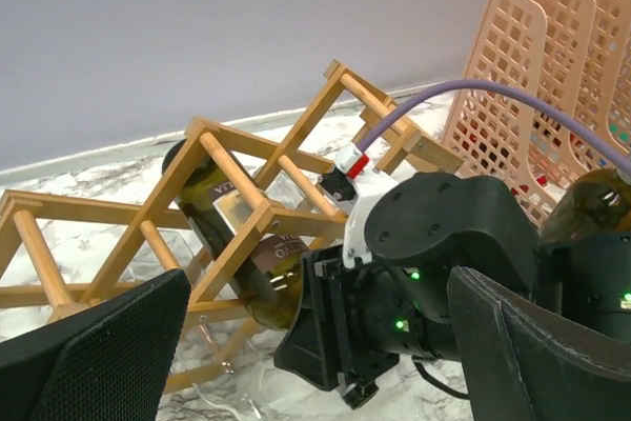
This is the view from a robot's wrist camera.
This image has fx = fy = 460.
Query: L/R offset to the bottle at (x=603, y=206) from the tips?
[A] right by 25.5 cm [B] left by 25.5 cm
Result: [A]
Query: Would the gripper still be short of the bottle at (x=603, y=206) after advancing 10 cm in the direction it points?
[A] No [B] Yes
Result: [B]
